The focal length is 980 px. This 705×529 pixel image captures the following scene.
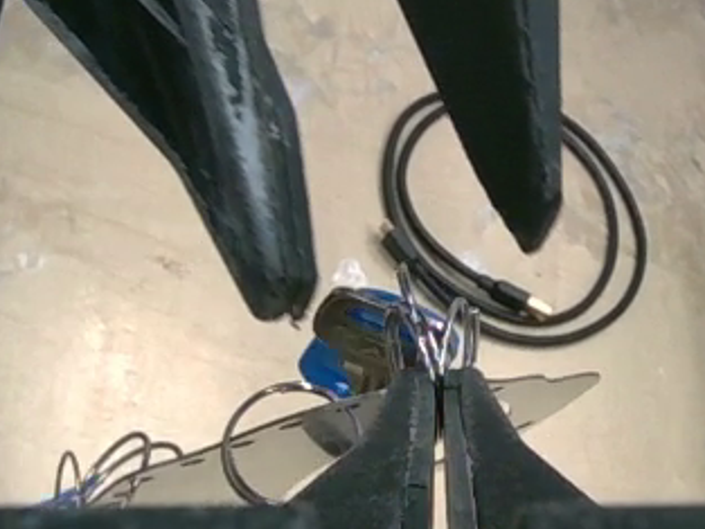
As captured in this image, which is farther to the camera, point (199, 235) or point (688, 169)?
point (688, 169)

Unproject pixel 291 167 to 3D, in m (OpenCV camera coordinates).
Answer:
(-0.007, -0.012, 0.124)

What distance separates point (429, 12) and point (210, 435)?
306mm

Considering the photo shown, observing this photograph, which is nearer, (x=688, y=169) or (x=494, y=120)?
(x=494, y=120)

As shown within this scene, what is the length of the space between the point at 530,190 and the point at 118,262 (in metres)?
0.342

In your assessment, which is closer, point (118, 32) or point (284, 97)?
point (284, 97)

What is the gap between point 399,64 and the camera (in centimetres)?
56.4

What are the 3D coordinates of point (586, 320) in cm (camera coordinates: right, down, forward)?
(12.7, 3.0, 52.1)

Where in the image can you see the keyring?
(305, 469)

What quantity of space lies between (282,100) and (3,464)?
319mm

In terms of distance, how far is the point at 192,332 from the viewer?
1.476 feet

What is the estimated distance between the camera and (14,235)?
443mm

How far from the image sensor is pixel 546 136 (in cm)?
13.4

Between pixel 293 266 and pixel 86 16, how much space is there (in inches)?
2.26

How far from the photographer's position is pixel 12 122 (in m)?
0.468

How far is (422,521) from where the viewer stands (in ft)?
0.273

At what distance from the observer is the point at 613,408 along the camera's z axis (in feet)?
1.645

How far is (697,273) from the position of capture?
1.845 ft
